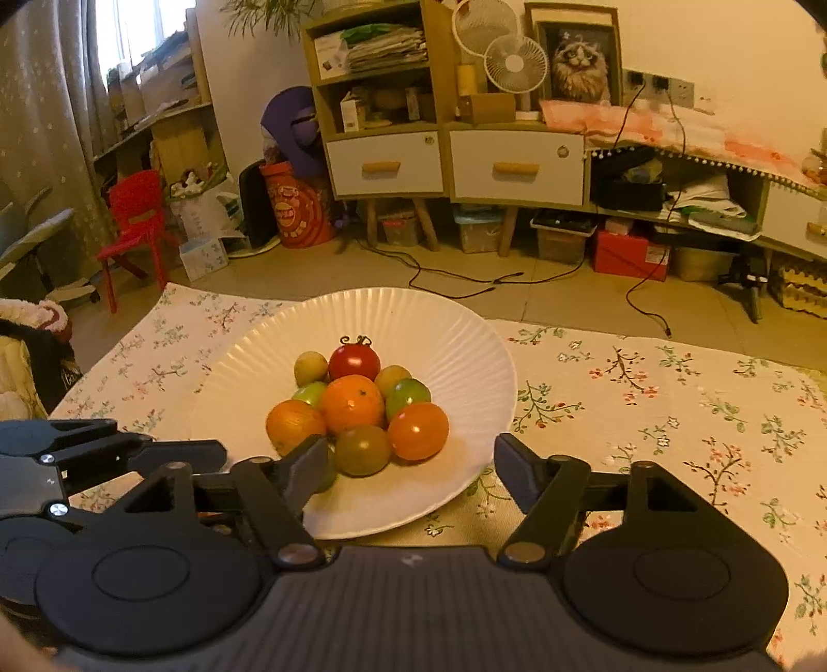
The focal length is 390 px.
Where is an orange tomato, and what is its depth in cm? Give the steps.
Location: (417, 432)
Edge pixels: (390, 441), (448, 420)
Size in the image = √((448 − 390)² + (441 − 420)²) = 62 px
True size ≈ 3.2 cm
Depth = focal length × true size / size in the image = 390 × 3.2 / 62 = 20.1 cm
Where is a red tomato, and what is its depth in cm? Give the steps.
Location: (351, 357)
Edge pixels: (330, 358), (378, 358)
Size in the image = 378 − 330 = 48 px
True size ≈ 3.3 cm
Depth = focal length × true size / size in the image = 390 × 3.3 / 48 = 26.8 cm
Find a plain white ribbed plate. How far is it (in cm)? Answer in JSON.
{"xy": [446, 346], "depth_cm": 27.0}
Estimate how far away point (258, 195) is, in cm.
126.1
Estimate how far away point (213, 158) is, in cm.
149.9
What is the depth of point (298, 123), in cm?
106.2
